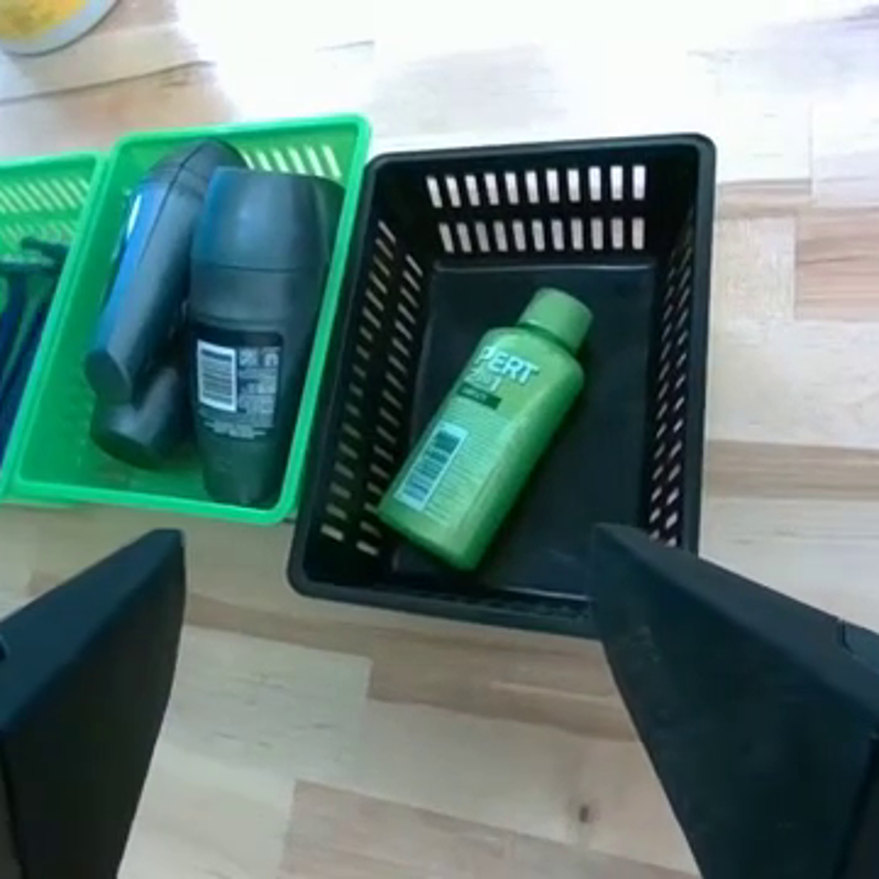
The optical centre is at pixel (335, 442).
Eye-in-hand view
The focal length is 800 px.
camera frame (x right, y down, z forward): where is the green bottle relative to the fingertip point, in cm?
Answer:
(3.6, -1.0, 14.8)
